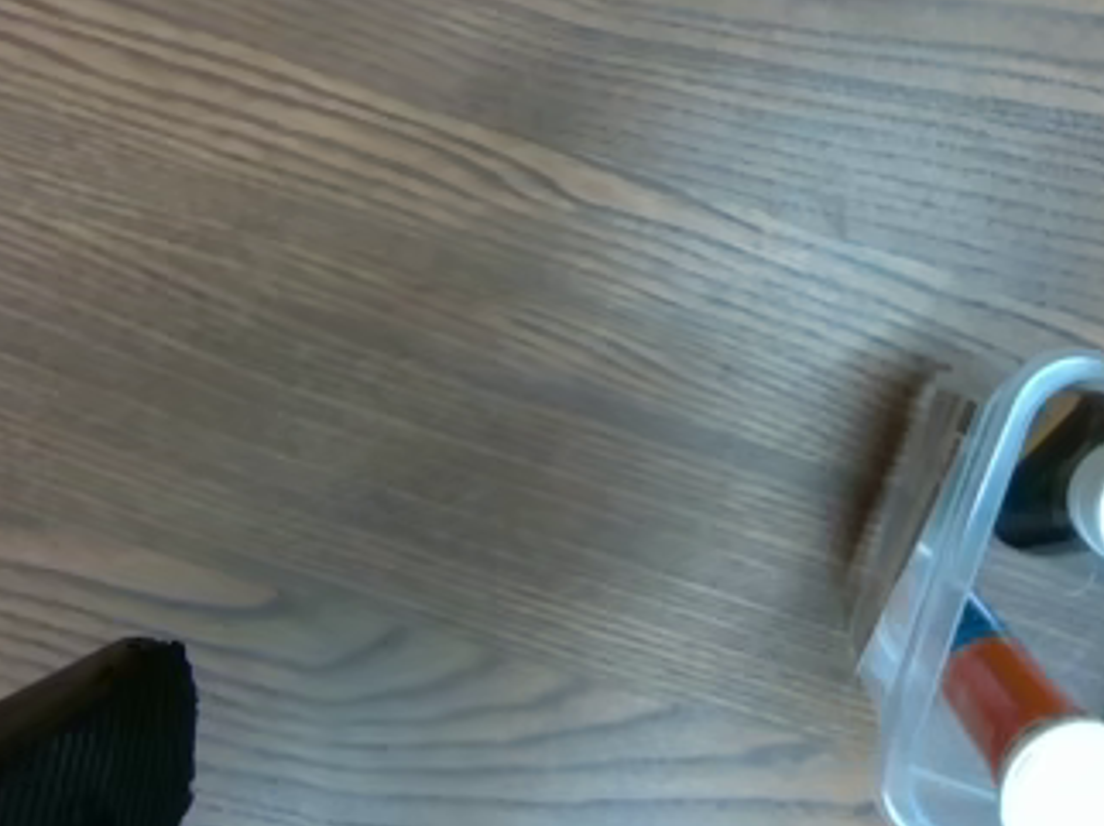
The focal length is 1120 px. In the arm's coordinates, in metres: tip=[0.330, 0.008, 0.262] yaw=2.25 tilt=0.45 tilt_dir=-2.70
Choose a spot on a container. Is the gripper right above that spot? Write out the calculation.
Container: at (1078, 604)
Where the gripper would land: (625, 396)
Error right in the picture ≈ 0.154 m
Error up in the picture ≈ -0.072 m
Picture right, in the arm's axes = (cos(yaw), sin(yaw)) = (cos(2.25), sin(2.25)) = (-0.628, 0.778)
Picture up, in the arm's axes = (-sin(yaw), cos(yaw)) = (-0.778, -0.628)
Move = error right * picture right + error up * picture up = 0.154 * (-0.628, 0.778) + (-0.072) * (-0.778, -0.628) = (-0.041, 0.165) m
Target = tip + move = (0.330, 0.008) + (-0.041, 0.165) = (0.289, 0.173) m
Distance to move = sqrt((-0.041)^2 + 0.165^2) = 0.170 m
Lined up (within 0.02 m)? 0.170 >= 0.02, so no
